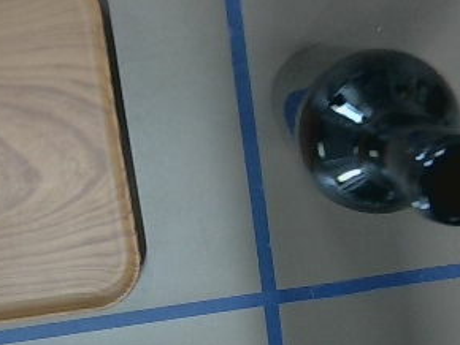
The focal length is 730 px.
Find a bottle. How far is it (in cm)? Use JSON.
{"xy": [373, 124], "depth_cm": 31.1}
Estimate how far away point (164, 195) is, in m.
0.460
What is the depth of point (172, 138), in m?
0.453
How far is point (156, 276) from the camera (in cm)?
47.1
